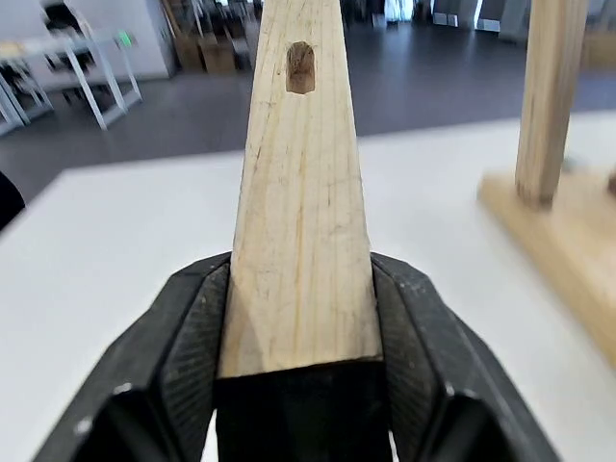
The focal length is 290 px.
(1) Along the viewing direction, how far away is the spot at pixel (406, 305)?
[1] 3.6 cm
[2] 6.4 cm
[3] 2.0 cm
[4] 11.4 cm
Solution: 2
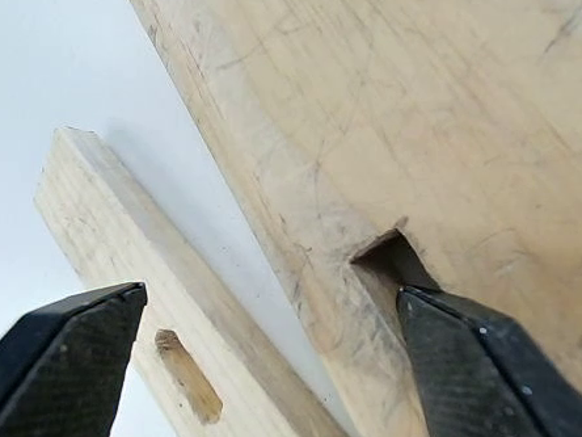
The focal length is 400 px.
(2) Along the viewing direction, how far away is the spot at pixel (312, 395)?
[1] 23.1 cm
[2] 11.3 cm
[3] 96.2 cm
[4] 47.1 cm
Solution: 2
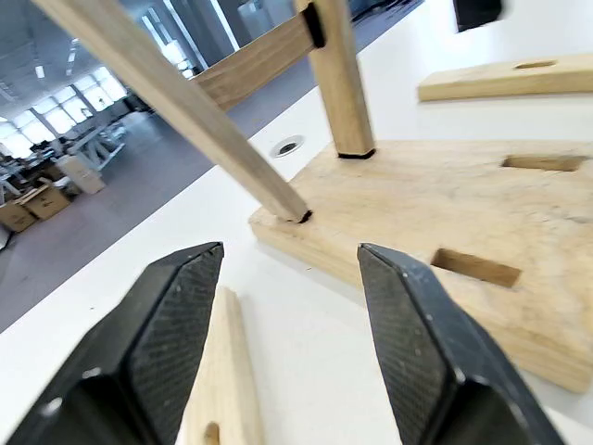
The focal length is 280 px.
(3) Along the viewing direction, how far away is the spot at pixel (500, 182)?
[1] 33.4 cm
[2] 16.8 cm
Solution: 2
